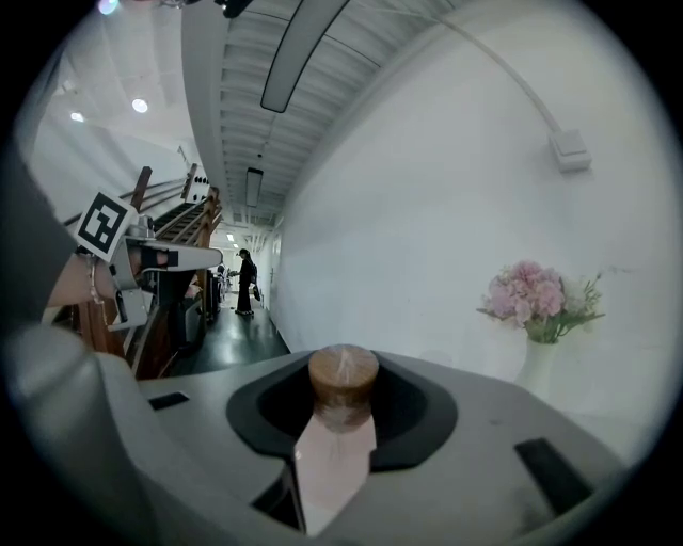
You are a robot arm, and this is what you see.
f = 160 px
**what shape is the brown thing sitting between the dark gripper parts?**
it looks round, like a short cylinder.

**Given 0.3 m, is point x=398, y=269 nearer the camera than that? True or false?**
False.

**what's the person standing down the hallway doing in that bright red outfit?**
the outfit is actually dark, not bright red, and they're just standing in the hallway.

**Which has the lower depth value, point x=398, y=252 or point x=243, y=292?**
point x=398, y=252

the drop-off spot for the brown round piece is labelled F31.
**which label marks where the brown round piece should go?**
it should go to the spot labelled F31.

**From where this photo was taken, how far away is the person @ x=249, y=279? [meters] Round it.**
3.7

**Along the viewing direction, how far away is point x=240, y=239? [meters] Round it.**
4.8

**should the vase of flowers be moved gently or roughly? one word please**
gently

